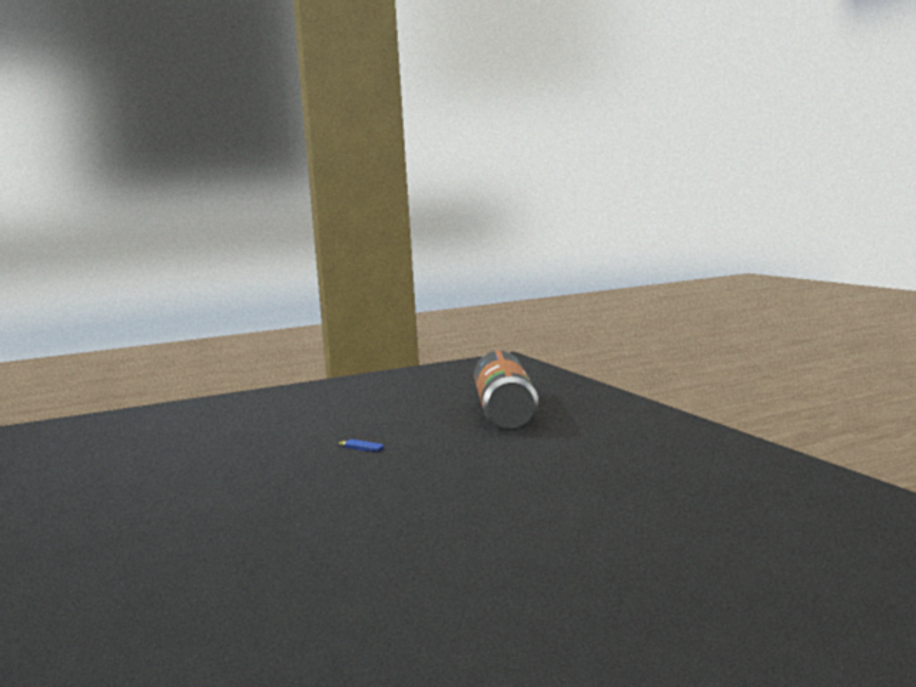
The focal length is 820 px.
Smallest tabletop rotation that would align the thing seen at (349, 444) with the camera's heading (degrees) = 57
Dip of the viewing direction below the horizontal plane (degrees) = 11
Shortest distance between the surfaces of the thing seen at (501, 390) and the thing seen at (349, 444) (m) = 0.10
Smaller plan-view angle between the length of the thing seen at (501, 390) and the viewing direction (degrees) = 2
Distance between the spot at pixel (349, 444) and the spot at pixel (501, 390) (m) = 0.15
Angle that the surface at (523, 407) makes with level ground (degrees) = 90
